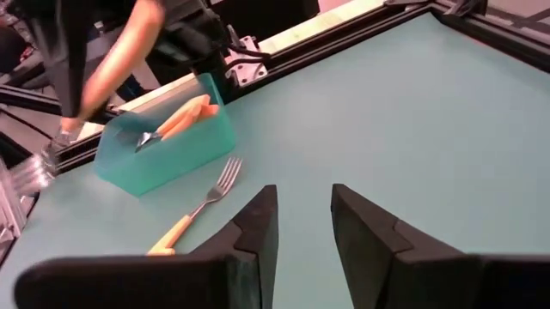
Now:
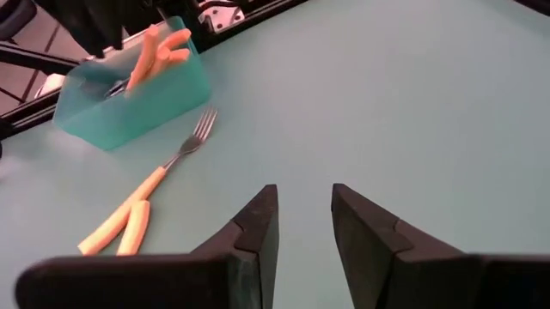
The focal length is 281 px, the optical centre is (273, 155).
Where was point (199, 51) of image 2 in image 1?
[225, 103]
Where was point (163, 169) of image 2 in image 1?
[189, 217]
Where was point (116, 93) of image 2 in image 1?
[148, 143]
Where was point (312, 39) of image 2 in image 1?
[332, 92]
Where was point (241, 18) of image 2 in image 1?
[264, 73]
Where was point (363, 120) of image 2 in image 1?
[384, 173]
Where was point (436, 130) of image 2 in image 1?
[458, 186]
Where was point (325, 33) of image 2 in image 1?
[344, 88]
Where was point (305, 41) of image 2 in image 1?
[325, 95]
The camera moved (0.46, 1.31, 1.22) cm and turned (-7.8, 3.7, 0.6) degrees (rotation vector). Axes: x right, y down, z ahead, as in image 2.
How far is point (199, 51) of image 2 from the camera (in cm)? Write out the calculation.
In image 1: (225, 103)
Lens distortion: small
Without the rotation = (225, 103) rotated by (7.8, -3.7, -0.6) degrees = (203, 62)
Parallax in y = 62 - 51 = 11 px
Pixels from centre = 62 - 155 = -93 px
Depth = (focal length · move down - pixels from centre · move ahead) / parallax = (281 · 1.31 - (-93) · 1.22) / 11 = (368.11 - (-113.46)) / 11 = 481.57 / 11 = 43.8 cm
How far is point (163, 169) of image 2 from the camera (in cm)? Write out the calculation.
In image 1: (189, 217)
Lens distortion: small
Without the rotation = (189, 217) rotated by (7.8, -3.7, -0.6) degrees = (171, 180)
Parallax in y = 180 - 169 = 11 px
Pixels from centre = 180 - 155 = 25 px
Depth = (focal length · move down - pixels from centre · move ahead) / parallax = (281 · 1.31 - 25 · 1.22) / 11 = (368.11 - 30.5) / 11 = 337.61 / 11 = 30.7 cm
